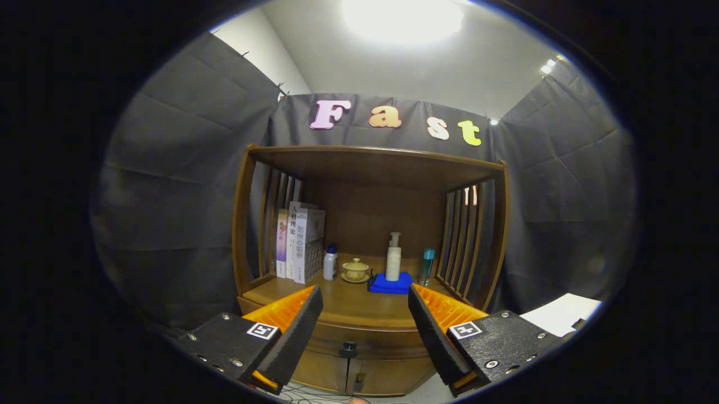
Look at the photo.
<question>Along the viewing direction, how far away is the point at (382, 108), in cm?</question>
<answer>Approx. 110.6 cm</answer>
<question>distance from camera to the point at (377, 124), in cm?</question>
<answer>Approx. 108.4 cm</answer>
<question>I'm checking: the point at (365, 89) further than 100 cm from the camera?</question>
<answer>Yes</answer>
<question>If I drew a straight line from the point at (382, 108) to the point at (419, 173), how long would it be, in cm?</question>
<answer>Approx. 99.8 cm</answer>
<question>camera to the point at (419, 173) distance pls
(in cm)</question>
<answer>Approx. 41.3 cm</answer>
